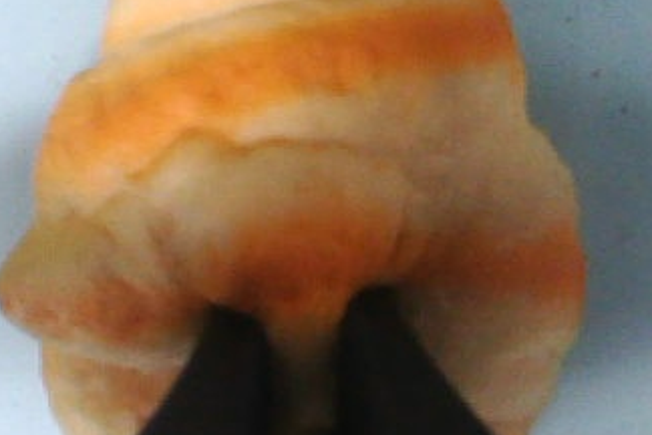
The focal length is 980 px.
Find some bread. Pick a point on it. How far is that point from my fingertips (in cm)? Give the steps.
Where the fingertips would meet: at (313, 363), depth ≈ 11.7 cm
Bread: at (296, 131), depth ≈ 11.1 cm
Forward = object depth - fingertip depth = 11.1 - 11.7 = -0.6 cm
Right of the fingertips ≈ -0.2 cm
Down from the fingertips ≈ -2.8 cm
Straight-line distance = √(forward² + right² + down²) = √((-0.6)² + (-0.2)² + (-2.8)²) = 2.9 cm
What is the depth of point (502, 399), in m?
0.120
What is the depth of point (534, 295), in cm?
11.9
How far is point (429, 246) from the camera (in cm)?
11.4
